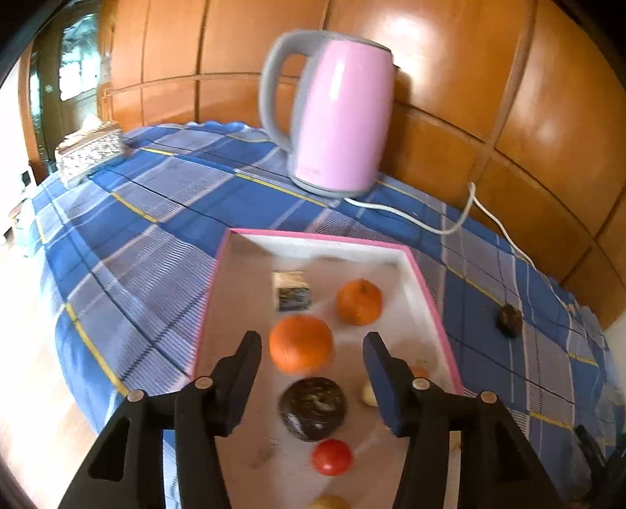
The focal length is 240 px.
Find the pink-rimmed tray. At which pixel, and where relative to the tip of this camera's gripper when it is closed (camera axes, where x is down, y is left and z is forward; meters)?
[398,287], offset (-0.019, -0.091, 0.109)

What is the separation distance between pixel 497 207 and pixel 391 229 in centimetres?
30.1

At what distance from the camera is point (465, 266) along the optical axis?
0.30m

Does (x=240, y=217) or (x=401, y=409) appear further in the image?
(x=240, y=217)

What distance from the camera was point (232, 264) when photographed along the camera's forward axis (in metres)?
0.22

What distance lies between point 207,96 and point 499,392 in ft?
2.90

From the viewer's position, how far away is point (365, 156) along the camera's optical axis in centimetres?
30.5

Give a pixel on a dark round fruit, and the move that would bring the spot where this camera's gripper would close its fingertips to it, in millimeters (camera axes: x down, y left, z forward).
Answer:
(313, 407), offset (46, -2, -2)

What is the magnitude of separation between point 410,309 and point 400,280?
0.04 meters

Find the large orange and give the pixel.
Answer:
(300, 344)

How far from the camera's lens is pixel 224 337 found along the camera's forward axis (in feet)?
0.57

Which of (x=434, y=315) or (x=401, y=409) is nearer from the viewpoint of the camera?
(x=401, y=409)

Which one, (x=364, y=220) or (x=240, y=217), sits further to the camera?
(x=364, y=220)

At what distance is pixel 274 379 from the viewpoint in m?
0.16

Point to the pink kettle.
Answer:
(340,113)

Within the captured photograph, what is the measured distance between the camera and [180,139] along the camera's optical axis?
46.4 centimetres

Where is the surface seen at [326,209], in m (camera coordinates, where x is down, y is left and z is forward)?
(-0.086, -0.020, 0.318)

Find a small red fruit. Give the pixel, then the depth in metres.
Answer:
[331, 456], 0.109 metres

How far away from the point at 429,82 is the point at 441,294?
392mm

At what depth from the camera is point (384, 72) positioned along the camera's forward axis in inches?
8.67

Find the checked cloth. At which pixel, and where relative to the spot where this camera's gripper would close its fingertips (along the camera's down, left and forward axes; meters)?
[164,219], offset (-0.103, 0.189, 0.134)

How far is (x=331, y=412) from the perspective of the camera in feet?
0.42

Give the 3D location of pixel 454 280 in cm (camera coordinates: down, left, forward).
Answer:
(1.1, -18.7, 27.3)
